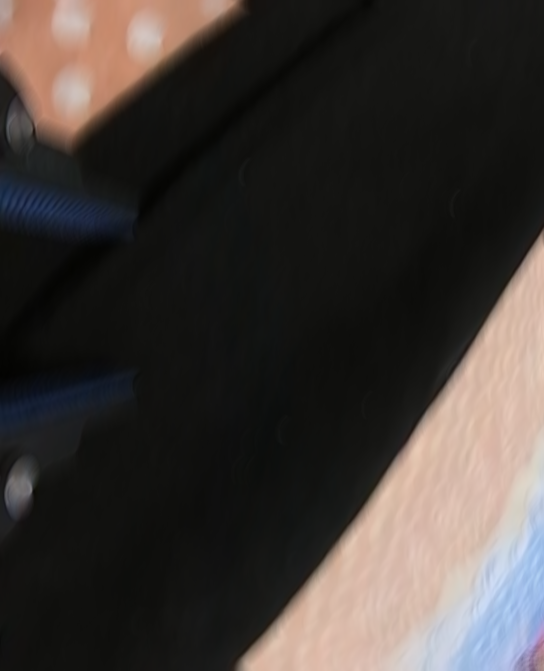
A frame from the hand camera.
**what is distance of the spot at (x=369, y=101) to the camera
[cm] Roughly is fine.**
15 cm.

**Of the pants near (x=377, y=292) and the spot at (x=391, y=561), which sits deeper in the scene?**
The spot at (x=391, y=561).

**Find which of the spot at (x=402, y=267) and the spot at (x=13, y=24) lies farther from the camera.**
The spot at (x=402, y=267).

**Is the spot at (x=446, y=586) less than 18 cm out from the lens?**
No.

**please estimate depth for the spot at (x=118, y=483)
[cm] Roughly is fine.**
13 cm.

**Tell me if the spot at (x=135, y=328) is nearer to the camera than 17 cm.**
Yes.

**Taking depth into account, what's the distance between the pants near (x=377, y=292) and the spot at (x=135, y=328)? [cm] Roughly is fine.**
8 cm.

